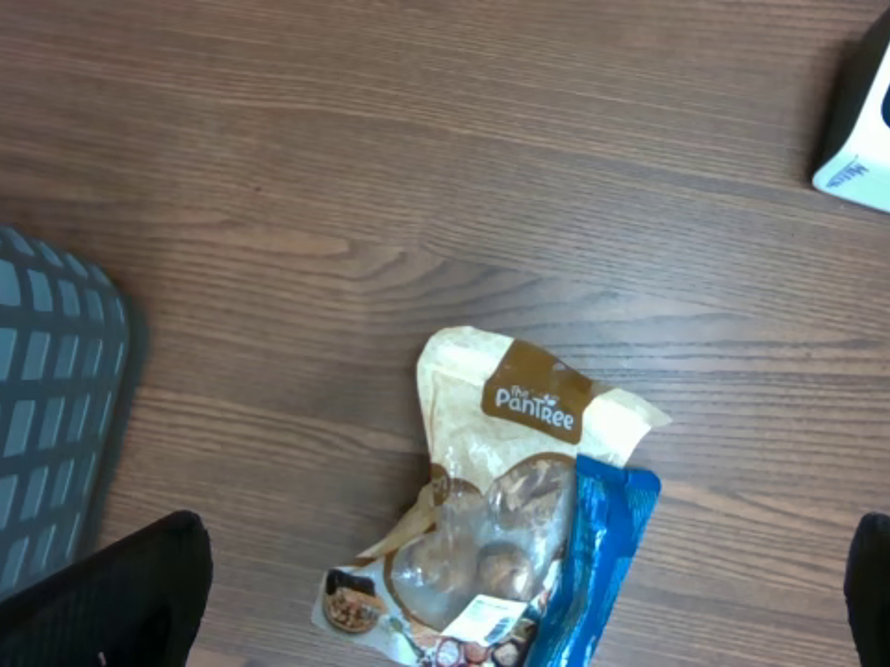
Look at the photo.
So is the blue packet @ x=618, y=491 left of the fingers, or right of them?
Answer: Right
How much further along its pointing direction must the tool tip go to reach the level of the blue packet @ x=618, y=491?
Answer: 8.9 inches
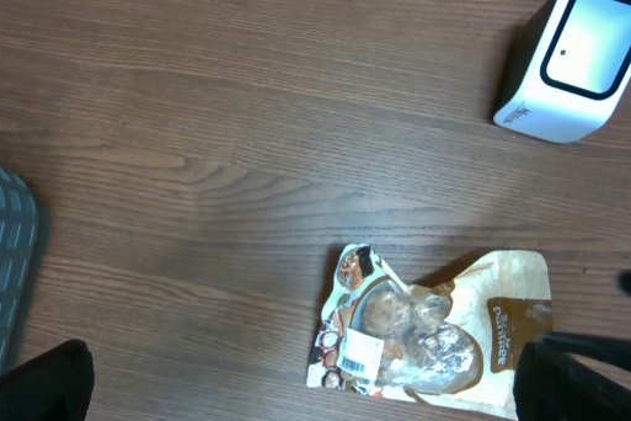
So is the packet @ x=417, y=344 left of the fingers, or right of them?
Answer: Right
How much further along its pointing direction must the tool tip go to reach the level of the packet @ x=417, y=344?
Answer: 8.4 inches
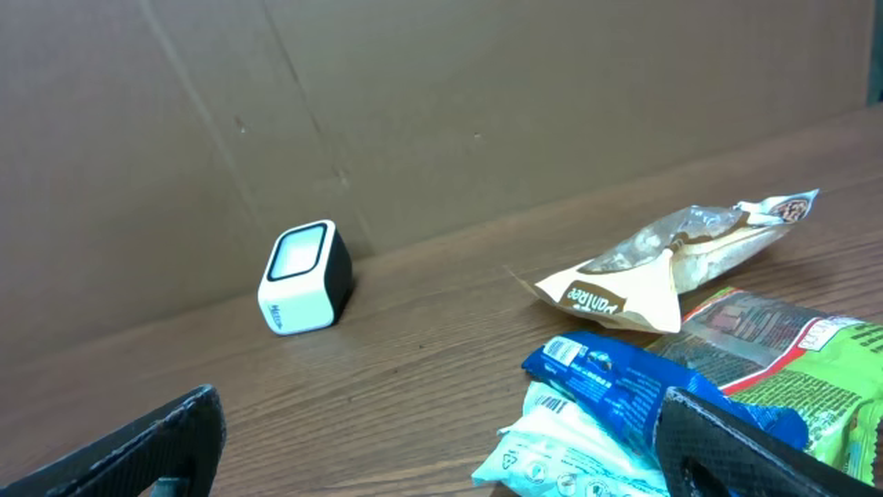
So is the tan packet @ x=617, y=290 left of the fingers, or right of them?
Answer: Right
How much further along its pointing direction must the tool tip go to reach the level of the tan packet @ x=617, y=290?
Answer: 8.8 inches
